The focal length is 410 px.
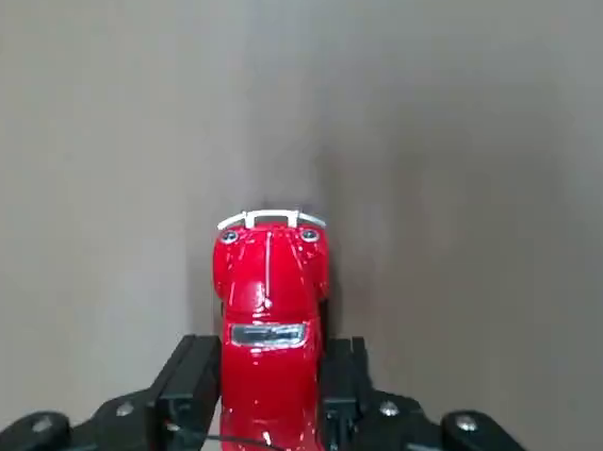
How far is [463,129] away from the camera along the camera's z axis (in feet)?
0.57

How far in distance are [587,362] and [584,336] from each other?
11mm

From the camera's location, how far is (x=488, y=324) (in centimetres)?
17.7

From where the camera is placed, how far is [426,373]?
18.0cm

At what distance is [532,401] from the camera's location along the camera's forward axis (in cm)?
17.6

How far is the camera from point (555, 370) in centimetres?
17.5

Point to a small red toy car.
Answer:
(269, 280)

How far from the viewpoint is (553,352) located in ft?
0.57

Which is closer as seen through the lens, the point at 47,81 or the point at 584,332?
the point at 584,332

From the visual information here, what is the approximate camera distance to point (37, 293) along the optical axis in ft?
0.65

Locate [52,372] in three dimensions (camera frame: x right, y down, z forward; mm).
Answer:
(-121, 72, 197)

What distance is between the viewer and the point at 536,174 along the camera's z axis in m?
0.17

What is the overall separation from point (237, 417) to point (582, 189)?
0.16 metres

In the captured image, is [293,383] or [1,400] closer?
[293,383]

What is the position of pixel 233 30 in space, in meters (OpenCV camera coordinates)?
(-0.030, -0.088, 0.184)

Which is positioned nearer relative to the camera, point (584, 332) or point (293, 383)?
point (293, 383)

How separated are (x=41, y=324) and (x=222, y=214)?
0.10 metres

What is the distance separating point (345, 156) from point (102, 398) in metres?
0.16
